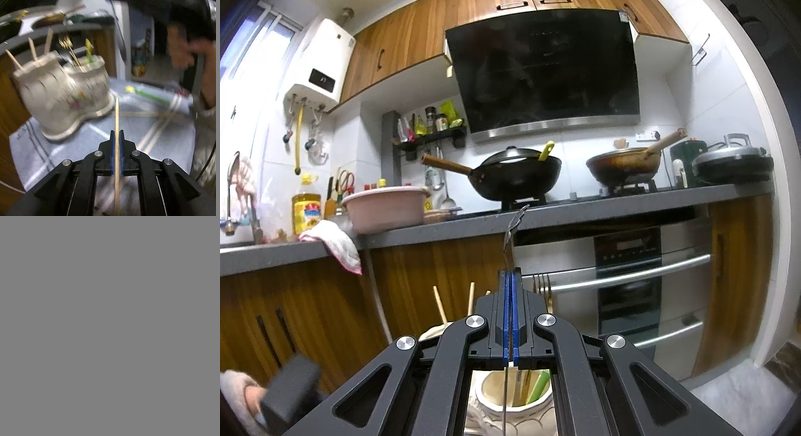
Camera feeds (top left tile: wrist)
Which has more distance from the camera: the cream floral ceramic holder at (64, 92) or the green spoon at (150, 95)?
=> green spoon
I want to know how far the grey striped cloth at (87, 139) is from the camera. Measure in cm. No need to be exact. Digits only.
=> 19
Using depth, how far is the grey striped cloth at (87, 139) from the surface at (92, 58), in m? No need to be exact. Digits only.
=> 0.16
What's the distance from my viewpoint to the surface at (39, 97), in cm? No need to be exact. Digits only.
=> 11
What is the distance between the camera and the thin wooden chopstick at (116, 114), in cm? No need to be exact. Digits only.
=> 15
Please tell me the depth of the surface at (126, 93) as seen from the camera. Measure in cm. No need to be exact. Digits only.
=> 29
